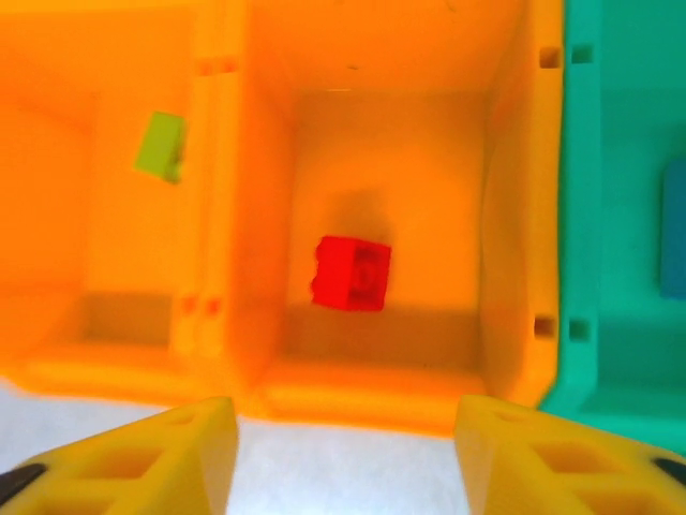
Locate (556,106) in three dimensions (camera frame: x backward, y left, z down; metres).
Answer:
(-0.137, -0.072, -0.050)

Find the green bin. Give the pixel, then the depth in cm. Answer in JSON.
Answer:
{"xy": [611, 215], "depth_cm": 20.1}

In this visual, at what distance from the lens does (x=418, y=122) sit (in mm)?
216

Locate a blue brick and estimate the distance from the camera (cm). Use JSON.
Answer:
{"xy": [674, 227], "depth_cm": 19.5}

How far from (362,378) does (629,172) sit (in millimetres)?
161

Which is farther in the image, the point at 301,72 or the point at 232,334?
the point at 301,72

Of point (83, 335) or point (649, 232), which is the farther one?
point (83, 335)

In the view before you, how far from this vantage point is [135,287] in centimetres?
23.7

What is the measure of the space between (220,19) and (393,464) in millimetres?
216

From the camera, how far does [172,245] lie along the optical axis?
235mm

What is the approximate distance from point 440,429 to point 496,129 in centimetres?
13.2

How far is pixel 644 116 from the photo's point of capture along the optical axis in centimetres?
20.2

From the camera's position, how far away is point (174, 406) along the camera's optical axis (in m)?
0.196

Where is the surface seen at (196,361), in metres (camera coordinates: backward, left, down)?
(-0.155, 0.052, 0.038)

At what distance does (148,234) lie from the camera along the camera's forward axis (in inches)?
9.35

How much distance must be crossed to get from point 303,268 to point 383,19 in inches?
4.71

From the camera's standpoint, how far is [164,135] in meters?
0.206

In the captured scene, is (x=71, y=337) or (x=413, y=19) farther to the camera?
(x=71, y=337)

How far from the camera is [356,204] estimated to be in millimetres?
219
